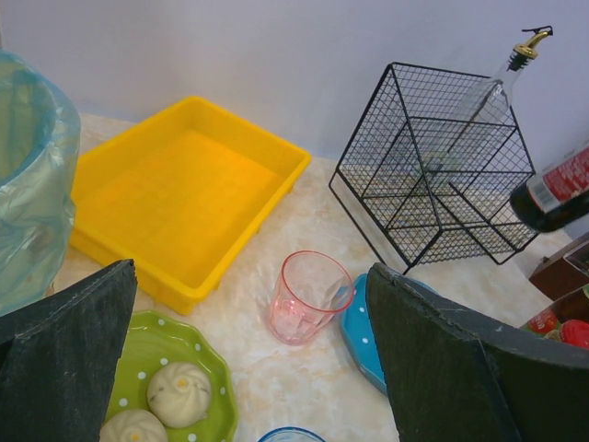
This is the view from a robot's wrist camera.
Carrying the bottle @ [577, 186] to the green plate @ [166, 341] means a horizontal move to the left in the frame.
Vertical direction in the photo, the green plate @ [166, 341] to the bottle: up.
